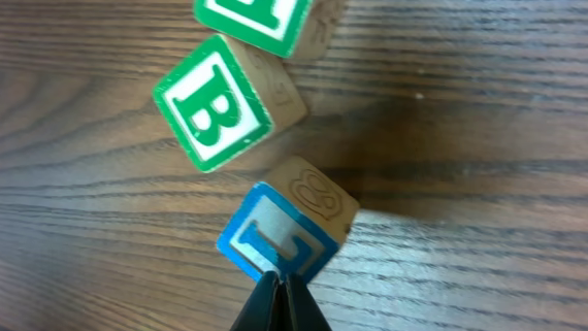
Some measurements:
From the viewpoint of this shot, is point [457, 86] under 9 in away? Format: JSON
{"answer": true}
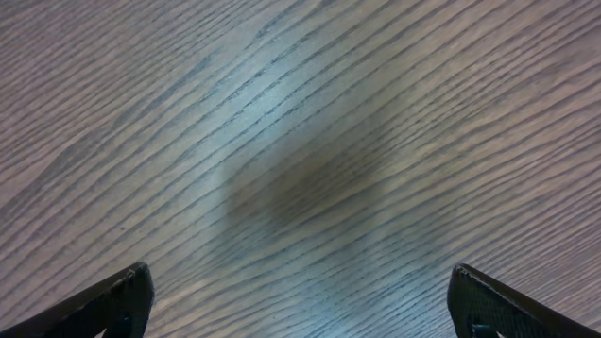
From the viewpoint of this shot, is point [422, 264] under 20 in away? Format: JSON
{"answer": true}
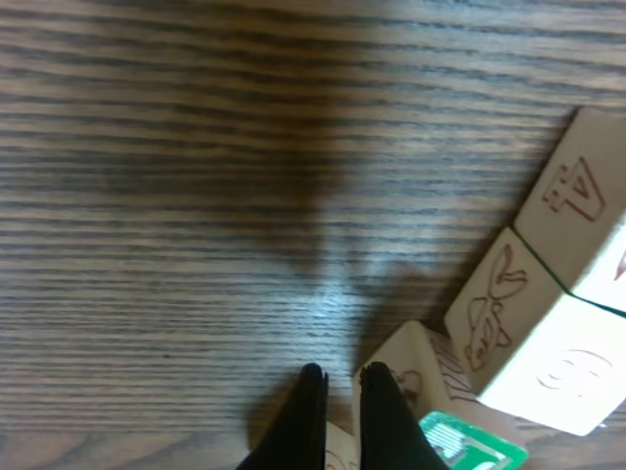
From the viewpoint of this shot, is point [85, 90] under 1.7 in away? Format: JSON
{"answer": false}
